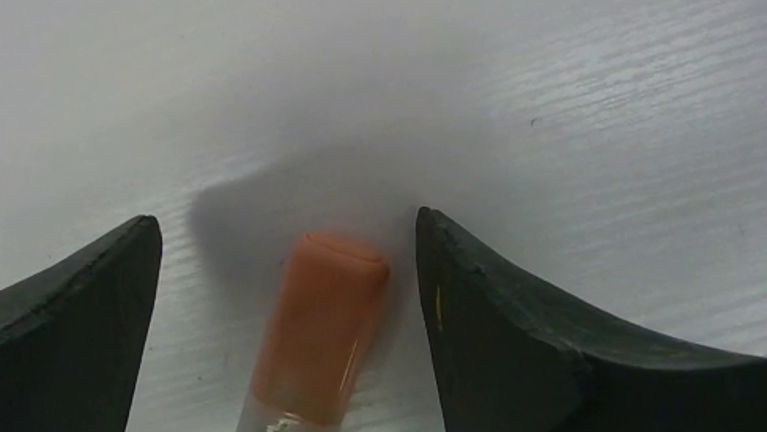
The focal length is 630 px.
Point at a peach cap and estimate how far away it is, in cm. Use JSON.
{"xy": [331, 298], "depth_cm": 14.1}
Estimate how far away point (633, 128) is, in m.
0.143
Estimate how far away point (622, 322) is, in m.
0.082
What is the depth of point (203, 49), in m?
0.163
